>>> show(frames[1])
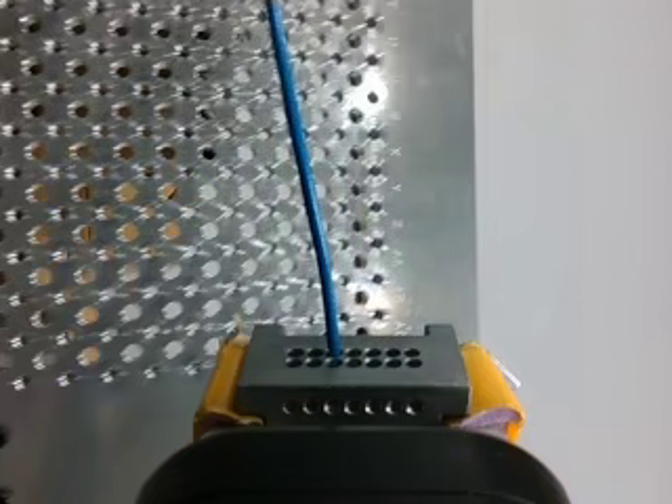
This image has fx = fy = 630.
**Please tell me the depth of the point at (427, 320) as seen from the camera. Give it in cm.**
35.8

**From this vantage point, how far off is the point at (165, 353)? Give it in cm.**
32.2

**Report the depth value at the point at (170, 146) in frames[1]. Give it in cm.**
32.4

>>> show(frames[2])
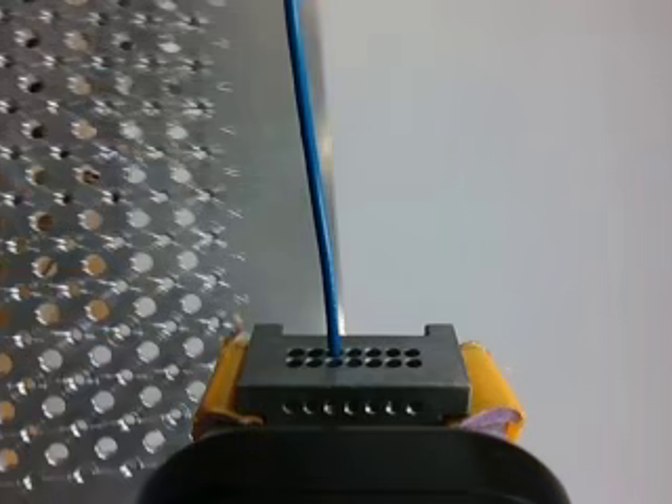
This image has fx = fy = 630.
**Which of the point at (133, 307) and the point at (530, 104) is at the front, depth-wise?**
point at (133, 307)

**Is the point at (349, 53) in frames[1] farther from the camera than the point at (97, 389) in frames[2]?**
yes

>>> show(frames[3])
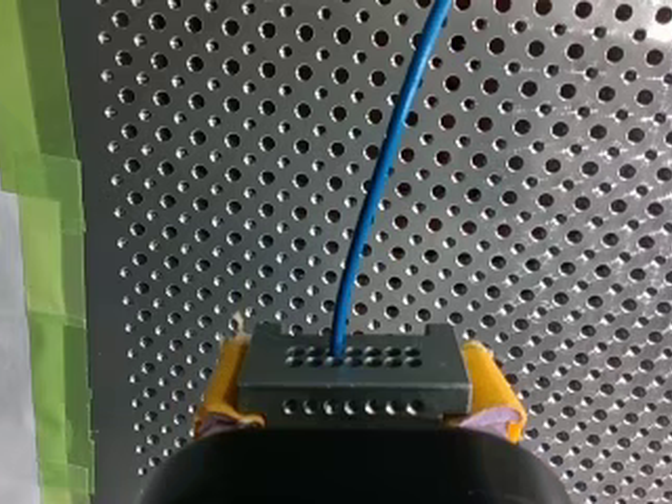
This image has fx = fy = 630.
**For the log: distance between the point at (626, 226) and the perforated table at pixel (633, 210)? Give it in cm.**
1.0

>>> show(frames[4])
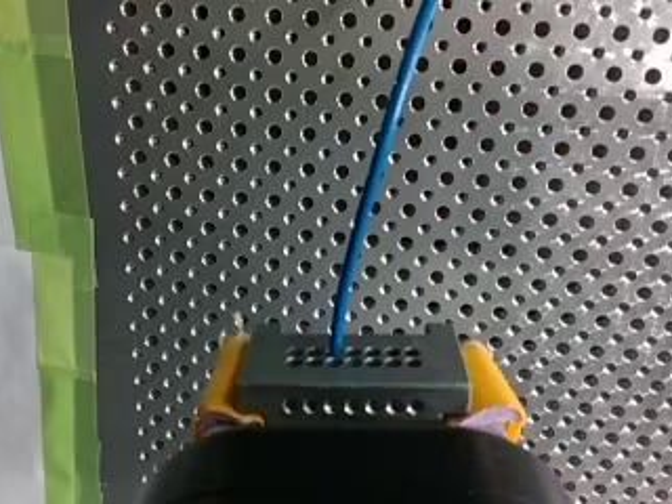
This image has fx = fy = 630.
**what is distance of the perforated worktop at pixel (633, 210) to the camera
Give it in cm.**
35.5

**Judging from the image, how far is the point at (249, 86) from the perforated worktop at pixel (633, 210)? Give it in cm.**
22.6

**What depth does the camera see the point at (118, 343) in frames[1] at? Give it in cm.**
31.6

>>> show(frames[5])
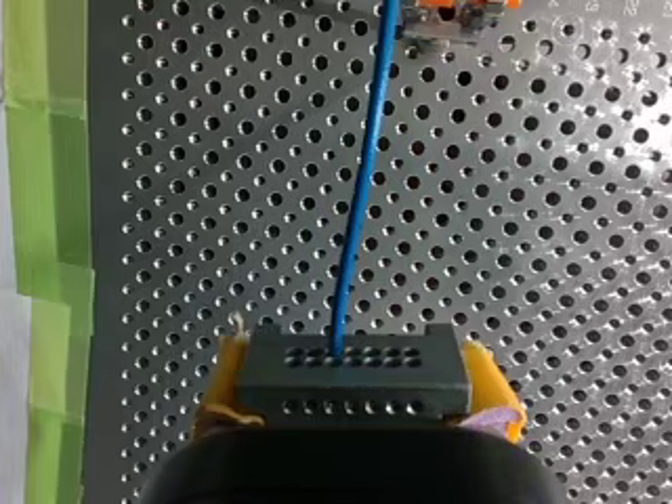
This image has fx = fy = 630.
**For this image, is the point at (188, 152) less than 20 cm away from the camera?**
no

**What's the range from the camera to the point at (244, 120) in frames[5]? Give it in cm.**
37.0

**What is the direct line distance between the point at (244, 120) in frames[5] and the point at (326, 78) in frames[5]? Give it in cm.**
5.3

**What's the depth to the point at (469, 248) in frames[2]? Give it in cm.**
33.2

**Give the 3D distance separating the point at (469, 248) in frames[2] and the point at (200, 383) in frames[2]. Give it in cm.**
15.2

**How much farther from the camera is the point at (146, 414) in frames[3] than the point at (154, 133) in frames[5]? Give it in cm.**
6.9

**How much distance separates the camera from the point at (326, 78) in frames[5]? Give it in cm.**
35.9

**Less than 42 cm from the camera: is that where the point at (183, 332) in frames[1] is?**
yes

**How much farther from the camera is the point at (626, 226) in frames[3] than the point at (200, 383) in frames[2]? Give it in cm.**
7.3

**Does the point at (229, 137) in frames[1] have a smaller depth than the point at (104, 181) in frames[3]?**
yes

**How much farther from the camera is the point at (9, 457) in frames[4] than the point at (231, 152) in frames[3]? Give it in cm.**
9.5

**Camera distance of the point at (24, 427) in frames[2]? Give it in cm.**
27.0

